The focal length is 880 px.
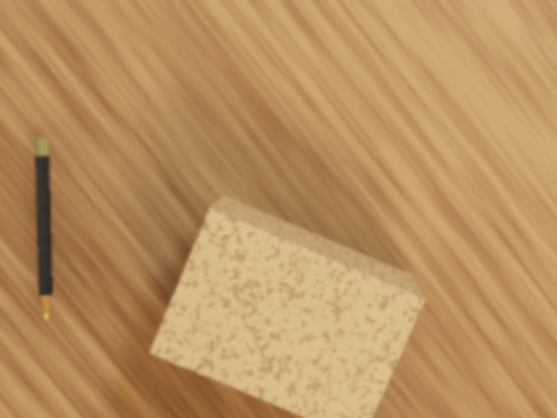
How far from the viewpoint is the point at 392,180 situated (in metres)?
0.426

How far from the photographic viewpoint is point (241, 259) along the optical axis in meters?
0.372

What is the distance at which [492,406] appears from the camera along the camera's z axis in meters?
0.436

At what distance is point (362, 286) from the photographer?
371 mm

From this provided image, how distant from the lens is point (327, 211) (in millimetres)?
429

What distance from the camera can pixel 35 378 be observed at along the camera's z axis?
0.444 m

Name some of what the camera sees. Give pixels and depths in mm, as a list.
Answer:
- pencil [43, 223]: 428 mm
- box [288, 317]: 374 mm

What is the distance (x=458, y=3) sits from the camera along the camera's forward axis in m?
0.416
